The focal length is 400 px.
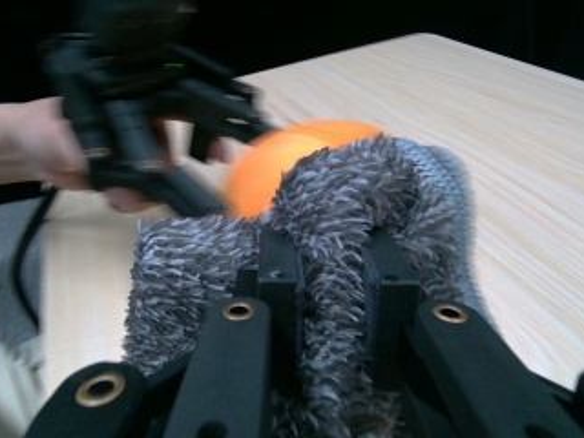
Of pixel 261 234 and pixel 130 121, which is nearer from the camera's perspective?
pixel 261 234

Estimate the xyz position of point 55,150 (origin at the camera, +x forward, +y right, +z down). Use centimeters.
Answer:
(23.6, -14.4, -4.2)

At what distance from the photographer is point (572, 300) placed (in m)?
0.242

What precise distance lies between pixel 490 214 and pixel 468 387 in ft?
0.937

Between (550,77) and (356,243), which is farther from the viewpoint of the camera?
(550,77)

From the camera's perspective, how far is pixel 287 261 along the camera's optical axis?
0.079 m

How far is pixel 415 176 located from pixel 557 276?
8.42 inches

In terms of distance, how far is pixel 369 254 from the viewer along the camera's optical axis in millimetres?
83

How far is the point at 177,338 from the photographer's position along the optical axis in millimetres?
85

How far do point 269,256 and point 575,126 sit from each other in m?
0.440

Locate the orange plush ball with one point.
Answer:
[278, 165]

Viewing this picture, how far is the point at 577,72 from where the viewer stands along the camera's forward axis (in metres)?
1.354

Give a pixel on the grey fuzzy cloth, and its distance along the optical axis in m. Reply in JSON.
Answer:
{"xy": [333, 254], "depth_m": 0.083}

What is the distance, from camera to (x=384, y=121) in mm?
437

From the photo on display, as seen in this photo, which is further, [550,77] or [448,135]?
[550,77]

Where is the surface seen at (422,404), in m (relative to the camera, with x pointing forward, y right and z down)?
(0.066, 0.022, 0.031)

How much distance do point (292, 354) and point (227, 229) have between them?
0.106ft

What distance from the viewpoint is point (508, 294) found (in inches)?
9.76

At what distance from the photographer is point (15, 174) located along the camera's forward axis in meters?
0.279
